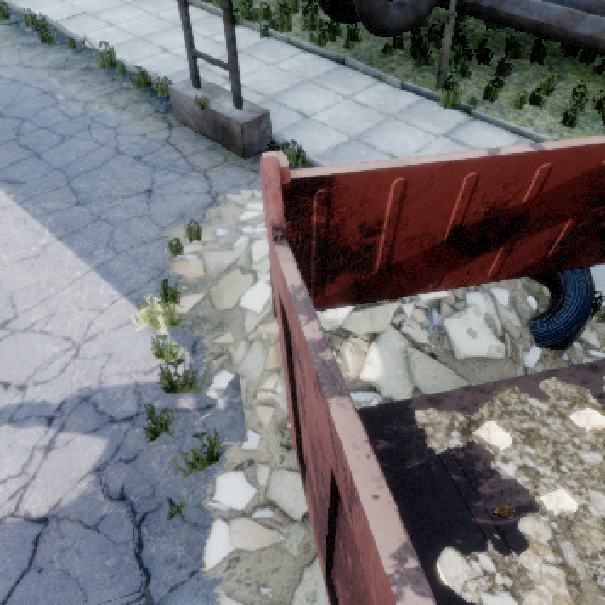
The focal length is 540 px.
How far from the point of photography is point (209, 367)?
5.55m

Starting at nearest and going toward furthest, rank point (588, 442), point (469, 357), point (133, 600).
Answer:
point (588, 442)
point (133, 600)
point (469, 357)

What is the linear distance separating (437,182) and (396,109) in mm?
6681

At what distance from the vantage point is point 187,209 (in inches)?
292

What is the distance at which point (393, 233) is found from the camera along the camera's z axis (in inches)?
139

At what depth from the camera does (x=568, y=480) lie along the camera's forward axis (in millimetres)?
2838

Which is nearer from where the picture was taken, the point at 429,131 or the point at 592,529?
the point at 592,529

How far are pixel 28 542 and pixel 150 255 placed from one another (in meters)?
3.33

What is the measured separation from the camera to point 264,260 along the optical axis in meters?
5.90

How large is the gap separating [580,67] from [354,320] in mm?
9095

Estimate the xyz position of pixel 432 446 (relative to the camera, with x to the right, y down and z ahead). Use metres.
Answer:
(0.77, 0.83, 3.17)

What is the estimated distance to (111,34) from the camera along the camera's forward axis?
11.7 meters

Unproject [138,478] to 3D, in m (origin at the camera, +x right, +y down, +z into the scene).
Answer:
(-1.36, 1.46, 4.83)

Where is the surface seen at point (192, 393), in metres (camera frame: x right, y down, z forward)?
(-1.03, 0.86, 5.43)

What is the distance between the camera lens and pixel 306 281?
3.81m

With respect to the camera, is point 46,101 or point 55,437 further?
point 46,101

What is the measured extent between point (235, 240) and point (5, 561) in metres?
3.90

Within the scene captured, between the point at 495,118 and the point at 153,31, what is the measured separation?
25.2 feet

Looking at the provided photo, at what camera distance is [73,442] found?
5.13m

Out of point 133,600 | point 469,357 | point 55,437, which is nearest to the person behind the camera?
point 133,600

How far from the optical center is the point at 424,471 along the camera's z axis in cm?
306

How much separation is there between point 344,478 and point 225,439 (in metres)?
3.78

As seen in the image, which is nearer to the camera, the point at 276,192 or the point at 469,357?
the point at 276,192
